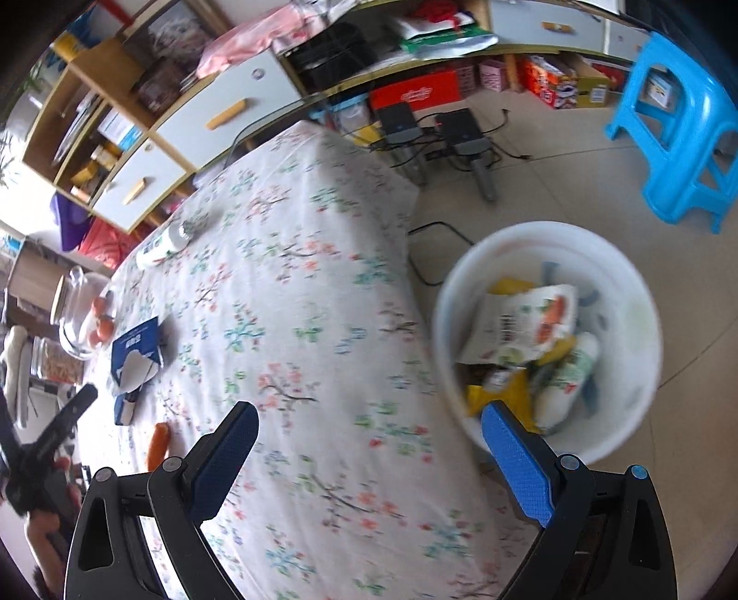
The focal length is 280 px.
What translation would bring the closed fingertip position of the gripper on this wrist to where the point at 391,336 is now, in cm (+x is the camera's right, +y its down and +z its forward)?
(1.3, -2.9, 6.5)

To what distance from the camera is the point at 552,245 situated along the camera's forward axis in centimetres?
20.2

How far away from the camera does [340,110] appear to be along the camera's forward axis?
643 millimetres

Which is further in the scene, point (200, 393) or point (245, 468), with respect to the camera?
point (200, 393)

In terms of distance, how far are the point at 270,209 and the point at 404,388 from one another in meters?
0.22

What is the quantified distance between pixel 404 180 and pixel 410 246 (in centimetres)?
17.1

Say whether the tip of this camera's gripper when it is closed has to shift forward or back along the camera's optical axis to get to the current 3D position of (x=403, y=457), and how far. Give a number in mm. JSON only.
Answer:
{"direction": "forward", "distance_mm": 37}

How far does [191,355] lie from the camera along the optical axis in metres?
0.25

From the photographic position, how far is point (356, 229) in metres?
0.23

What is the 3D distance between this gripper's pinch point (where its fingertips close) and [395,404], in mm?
53

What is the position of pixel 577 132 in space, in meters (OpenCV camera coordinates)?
(0.603, -0.561, 0.519)

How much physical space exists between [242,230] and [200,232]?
0.09 m

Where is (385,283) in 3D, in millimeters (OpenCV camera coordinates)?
(11, -31, 211)

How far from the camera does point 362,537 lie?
15.5cm

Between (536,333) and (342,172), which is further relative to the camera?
(342,172)

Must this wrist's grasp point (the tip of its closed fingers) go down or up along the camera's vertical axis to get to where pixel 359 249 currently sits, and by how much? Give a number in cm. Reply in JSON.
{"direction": "up", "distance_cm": 9.7}

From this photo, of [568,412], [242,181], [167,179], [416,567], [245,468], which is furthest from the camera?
[167,179]

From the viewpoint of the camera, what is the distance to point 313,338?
21.0 centimetres

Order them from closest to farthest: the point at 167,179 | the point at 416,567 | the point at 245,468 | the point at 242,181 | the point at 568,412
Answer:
the point at 416,567 < the point at 245,468 < the point at 568,412 < the point at 242,181 < the point at 167,179

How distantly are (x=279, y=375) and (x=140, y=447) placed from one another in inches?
10.08

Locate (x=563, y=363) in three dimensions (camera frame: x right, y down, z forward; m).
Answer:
(0.193, 0.038, 0.237)

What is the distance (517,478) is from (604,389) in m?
0.22

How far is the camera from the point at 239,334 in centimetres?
23.6

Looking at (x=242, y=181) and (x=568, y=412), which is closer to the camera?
(x=568, y=412)

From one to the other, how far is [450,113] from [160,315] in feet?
2.15

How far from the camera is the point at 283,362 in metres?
0.21

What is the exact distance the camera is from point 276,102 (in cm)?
52.5
